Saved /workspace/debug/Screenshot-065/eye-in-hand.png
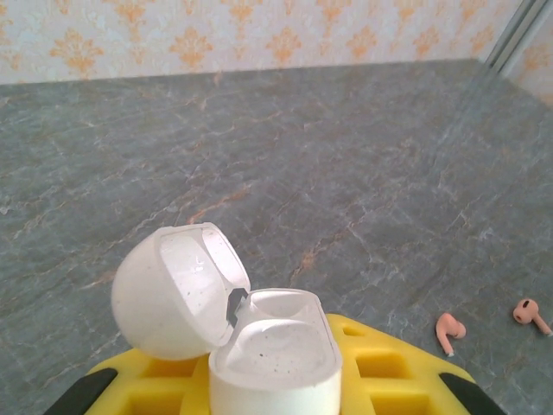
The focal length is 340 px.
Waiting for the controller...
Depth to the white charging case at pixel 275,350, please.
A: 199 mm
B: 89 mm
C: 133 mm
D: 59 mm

D

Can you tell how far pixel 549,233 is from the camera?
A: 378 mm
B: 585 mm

A

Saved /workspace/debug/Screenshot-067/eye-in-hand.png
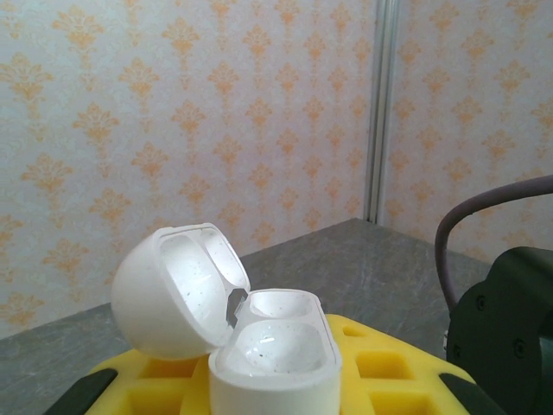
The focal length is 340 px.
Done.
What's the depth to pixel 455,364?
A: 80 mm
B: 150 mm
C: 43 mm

B

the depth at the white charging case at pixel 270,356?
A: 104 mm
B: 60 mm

B

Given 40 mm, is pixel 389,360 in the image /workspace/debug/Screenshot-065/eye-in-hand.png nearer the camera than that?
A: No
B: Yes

A

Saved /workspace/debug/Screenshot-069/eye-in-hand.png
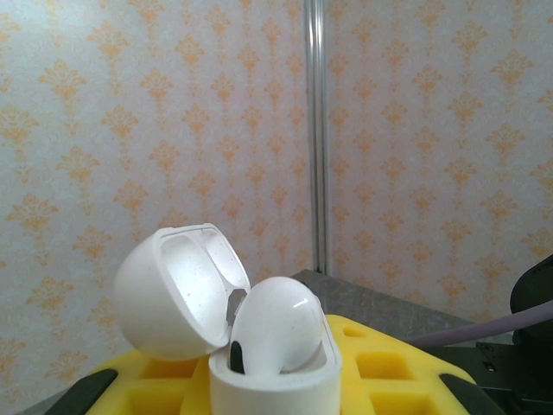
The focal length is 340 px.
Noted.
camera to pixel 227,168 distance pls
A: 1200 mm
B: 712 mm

B

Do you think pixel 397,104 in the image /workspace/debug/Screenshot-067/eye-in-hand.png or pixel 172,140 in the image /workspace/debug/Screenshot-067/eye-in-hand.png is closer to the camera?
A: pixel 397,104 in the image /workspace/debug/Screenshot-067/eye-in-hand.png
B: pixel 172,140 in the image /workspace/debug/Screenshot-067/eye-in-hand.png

B

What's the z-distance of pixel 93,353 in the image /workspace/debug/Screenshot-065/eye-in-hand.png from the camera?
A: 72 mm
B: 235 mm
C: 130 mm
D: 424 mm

B

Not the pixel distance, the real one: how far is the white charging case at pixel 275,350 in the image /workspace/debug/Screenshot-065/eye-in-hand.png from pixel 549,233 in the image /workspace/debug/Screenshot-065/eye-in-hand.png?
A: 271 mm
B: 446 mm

B

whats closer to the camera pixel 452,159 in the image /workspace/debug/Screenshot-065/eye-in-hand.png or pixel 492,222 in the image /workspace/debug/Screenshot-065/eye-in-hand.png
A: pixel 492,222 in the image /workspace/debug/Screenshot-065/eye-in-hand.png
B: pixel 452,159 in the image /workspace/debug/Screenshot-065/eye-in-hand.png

A

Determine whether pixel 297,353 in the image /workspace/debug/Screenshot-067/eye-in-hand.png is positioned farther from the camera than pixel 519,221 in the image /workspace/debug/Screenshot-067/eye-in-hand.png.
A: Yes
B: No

B

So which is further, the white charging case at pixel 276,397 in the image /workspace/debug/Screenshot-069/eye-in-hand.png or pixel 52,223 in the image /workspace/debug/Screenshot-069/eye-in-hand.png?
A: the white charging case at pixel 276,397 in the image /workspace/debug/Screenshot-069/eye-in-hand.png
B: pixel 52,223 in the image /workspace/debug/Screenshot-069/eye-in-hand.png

B

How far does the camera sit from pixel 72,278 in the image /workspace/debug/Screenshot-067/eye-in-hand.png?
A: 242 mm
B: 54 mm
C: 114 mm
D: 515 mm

D

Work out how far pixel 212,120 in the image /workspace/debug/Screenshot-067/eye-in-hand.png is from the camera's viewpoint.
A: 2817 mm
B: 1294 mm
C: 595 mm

C

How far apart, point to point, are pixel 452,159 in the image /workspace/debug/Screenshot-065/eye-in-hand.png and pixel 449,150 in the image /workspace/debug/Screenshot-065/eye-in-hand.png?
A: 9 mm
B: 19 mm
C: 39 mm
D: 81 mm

B

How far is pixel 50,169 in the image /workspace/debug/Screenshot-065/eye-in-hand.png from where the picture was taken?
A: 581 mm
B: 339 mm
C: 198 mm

B

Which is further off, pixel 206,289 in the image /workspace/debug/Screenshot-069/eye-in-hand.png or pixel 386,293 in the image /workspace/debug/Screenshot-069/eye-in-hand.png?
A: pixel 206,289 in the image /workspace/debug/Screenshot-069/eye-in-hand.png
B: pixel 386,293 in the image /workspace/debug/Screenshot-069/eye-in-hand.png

B

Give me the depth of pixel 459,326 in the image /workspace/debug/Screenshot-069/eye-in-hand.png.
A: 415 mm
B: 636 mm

B

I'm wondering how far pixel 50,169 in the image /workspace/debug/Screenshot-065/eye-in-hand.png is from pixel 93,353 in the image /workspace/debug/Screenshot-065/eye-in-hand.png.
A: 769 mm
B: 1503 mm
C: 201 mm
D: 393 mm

C

